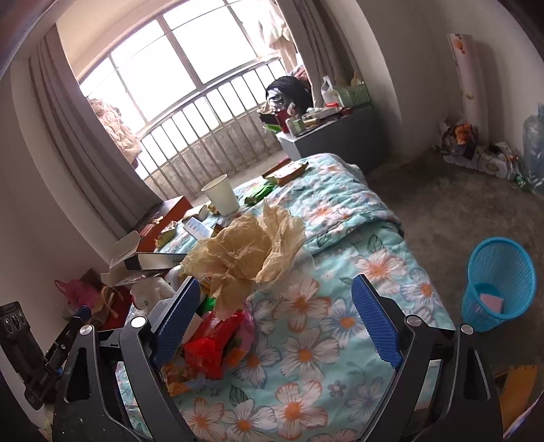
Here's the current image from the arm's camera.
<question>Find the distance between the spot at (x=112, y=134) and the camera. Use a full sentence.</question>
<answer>The spot at (x=112, y=134) appears at a camera distance of 55.0 inches.</answer>
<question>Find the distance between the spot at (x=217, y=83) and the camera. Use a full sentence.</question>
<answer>The spot at (x=217, y=83) appears at a camera distance of 72.8 inches.</answer>
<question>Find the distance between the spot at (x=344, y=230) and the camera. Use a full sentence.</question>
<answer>The spot at (x=344, y=230) appears at a camera distance of 11.6 inches.</answer>
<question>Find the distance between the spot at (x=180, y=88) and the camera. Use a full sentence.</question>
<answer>The spot at (x=180, y=88) appears at a camera distance of 73.3 inches.</answer>
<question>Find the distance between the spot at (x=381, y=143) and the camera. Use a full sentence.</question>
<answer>The spot at (x=381, y=143) appears at a camera distance of 46.6 inches.</answer>
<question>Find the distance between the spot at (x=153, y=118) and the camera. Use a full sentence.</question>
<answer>The spot at (x=153, y=118) appears at a camera distance of 75.7 inches.</answer>
